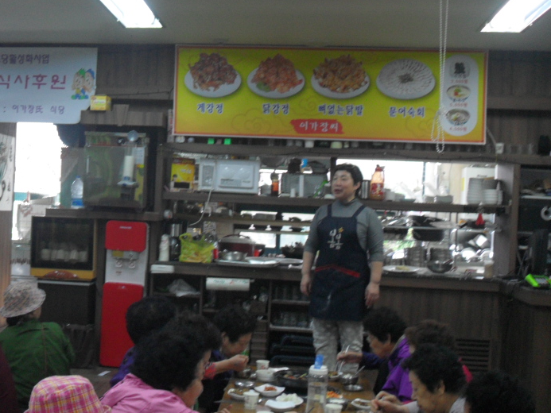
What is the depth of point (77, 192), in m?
6.815
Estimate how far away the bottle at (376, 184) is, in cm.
619.6
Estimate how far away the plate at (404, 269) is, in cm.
617.9
